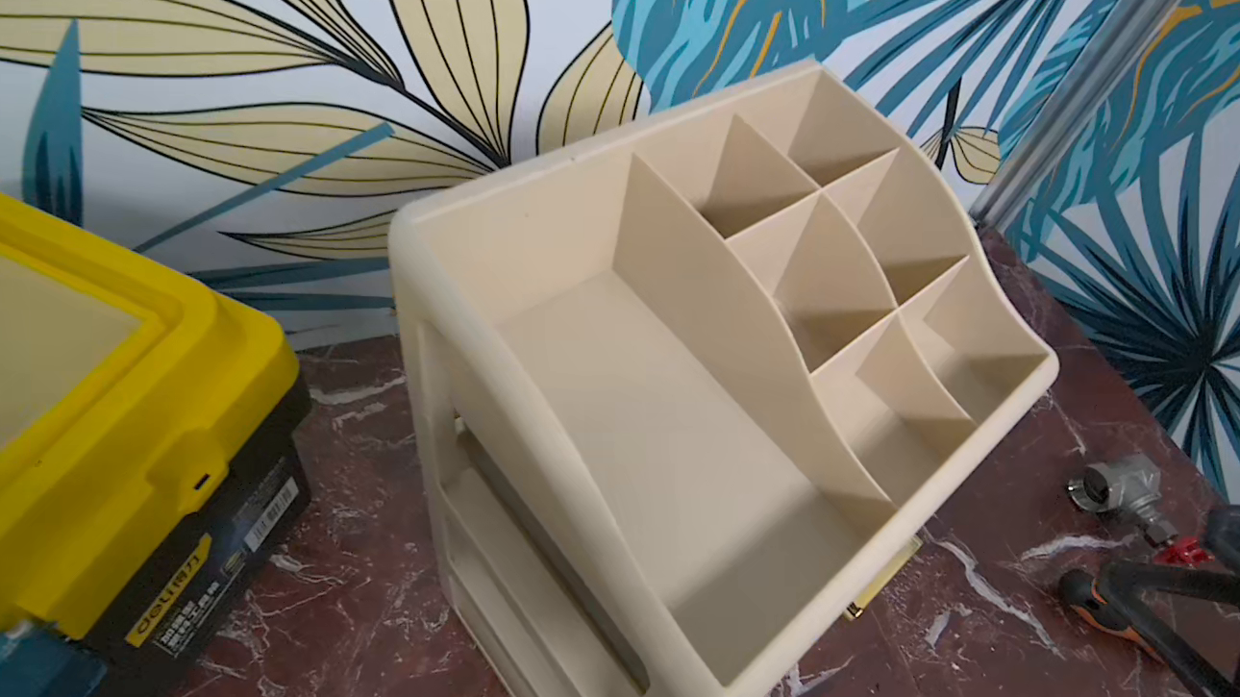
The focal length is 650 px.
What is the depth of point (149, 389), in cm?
25.7
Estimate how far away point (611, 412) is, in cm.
23.5
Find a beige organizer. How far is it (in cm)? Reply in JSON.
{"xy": [719, 350], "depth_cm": 24.2}
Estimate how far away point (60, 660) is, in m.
0.244
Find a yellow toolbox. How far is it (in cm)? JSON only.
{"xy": [14, 479], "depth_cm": 22.9}
